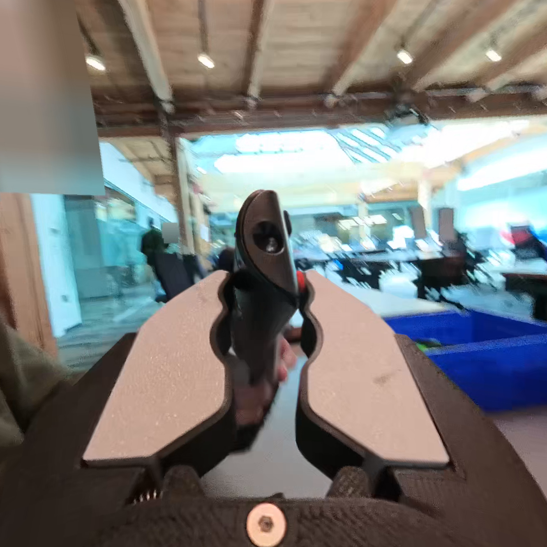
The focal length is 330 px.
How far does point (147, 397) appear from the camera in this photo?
0.237 feet

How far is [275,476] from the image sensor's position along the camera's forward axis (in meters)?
0.349

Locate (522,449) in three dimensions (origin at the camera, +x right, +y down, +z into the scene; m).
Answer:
(0.281, 0.201, 0.366)

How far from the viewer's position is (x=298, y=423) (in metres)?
0.075

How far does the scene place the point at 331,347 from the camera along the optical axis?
0.289 feet

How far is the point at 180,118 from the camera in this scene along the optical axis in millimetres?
5138

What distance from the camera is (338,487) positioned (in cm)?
5.6

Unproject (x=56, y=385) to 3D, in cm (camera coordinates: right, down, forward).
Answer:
(-27.5, 14.4, 40.3)

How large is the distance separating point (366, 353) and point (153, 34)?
4.769 metres

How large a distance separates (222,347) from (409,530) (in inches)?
2.71

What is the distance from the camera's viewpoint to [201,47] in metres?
4.097

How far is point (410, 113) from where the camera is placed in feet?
17.126

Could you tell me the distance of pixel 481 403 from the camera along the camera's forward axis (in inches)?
17.39

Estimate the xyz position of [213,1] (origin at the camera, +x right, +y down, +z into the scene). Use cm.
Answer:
(-60.0, -264.4, 344.2)
